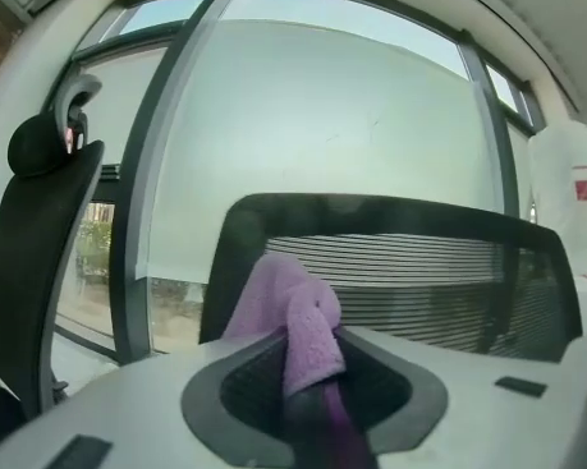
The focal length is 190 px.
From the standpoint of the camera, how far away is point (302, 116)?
67.0 cm

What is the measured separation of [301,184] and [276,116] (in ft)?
0.943

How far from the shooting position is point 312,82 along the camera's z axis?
2.209 ft

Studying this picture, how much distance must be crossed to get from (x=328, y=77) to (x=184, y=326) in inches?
45.06

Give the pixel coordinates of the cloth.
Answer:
(290, 315)

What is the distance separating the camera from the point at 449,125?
71.1 cm

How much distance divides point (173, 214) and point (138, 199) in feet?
0.425

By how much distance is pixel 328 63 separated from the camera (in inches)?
26.69

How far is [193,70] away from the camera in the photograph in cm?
64.4

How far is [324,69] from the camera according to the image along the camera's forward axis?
0.676 metres

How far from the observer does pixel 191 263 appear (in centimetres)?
64.1

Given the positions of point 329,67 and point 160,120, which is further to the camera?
point 329,67

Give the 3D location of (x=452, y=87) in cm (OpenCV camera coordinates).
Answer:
(88.6, -83.8, 71.7)

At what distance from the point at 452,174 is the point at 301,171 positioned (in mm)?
713

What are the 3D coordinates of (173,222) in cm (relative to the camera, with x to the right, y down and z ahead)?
(-43.4, -3.9, 64.0)

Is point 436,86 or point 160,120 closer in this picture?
point 160,120

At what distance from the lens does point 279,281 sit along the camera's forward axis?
4.65 inches
